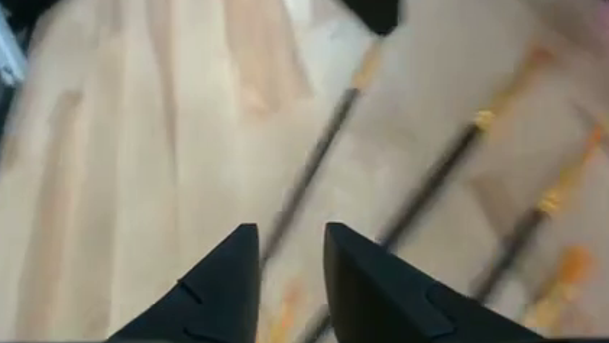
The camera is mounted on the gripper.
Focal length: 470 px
**Question:** How far do you reckon pixel 570,102 is from pixel 427,320? Give it in inches.
**Answer:** 5.7

**Question:** how far between pixel 35,322 and pixel 113,130
Give it in inches.
**Answer:** 5.1

**Question:** Which one is closer up, pixel 570,102 or pixel 412,287?
**Answer:** pixel 412,287

**Question:** Which has more distance from the camera: pixel 113,130 or pixel 246,217?
**Answer:** pixel 113,130

**Question:** How far away does pixel 35,322 sit from the point where this was shot? Give it in inches.
**Answer:** 9.8

